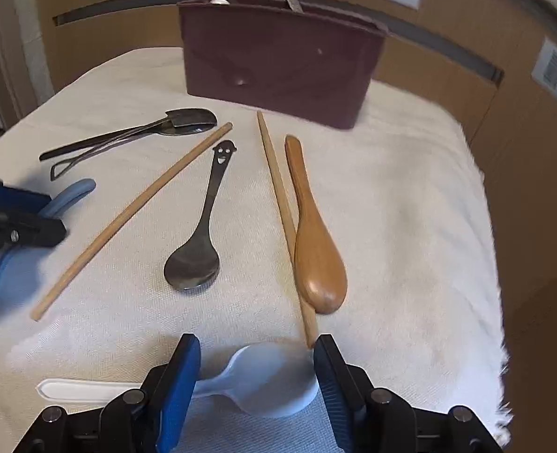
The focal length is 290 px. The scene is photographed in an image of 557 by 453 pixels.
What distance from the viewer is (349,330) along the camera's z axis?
0.143 m

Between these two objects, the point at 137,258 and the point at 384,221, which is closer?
the point at 137,258

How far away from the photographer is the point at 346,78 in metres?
0.224

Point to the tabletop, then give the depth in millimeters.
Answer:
(398, 209), 201 millimeters

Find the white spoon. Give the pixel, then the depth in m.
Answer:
(258, 386), 0.104 m

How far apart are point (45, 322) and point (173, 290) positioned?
0.270 feet

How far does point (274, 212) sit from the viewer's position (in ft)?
0.624

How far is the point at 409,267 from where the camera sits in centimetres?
16.9

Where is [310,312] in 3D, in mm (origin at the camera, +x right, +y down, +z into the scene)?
(17, 45, 148)

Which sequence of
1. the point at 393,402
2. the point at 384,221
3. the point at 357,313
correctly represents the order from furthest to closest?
the point at 384,221 > the point at 357,313 > the point at 393,402

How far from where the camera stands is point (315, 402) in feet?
0.381

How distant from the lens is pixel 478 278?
18.0 cm

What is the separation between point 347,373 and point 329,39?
0.233 metres

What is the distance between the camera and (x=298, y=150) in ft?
0.765

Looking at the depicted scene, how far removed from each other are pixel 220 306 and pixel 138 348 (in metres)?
0.049

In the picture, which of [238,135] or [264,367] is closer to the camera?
[264,367]

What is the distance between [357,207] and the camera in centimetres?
20.2

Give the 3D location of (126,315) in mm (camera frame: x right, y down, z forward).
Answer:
(-80, 45, 132)

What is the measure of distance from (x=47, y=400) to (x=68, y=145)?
0.225 m
